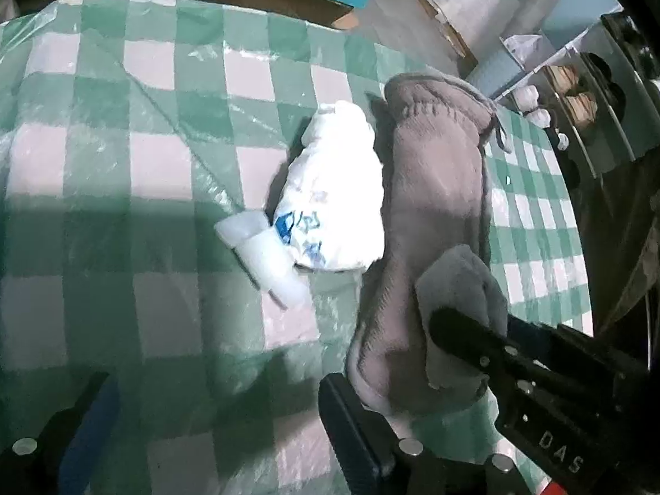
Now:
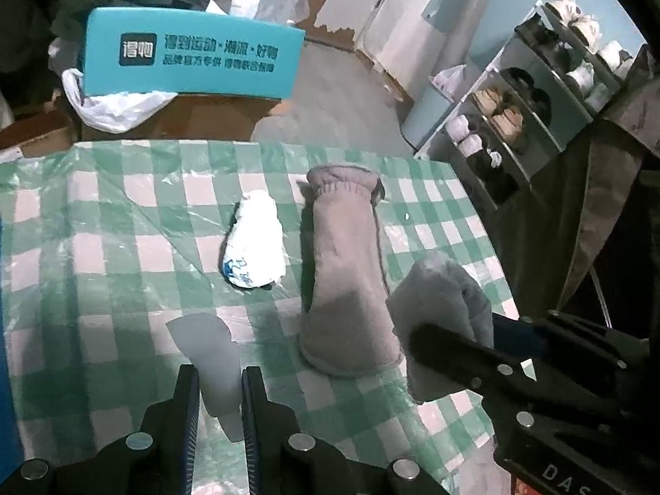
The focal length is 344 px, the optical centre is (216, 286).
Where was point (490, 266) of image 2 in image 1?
[577, 267]
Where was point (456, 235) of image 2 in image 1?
[551, 219]
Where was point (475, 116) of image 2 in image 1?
[545, 90]
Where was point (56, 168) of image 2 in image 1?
[21, 32]
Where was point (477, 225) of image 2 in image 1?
[569, 213]
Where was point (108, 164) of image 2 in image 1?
[102, 23]
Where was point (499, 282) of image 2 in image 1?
[583, 288]
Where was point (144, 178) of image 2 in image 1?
[159, 46]
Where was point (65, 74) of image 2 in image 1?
out of view
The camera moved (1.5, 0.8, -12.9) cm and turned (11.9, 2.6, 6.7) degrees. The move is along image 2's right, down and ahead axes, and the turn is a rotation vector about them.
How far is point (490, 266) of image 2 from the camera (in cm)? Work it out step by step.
Match in image 1: (577, 267)
Lens distortion: too large to triangulate
Depth by eye ≈ 39.3 cm
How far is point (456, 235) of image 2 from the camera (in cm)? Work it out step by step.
Match in image 1: (551, 219)
Lens distortion: too large to triangulate
Depth by eye ≈ 40.7 cm
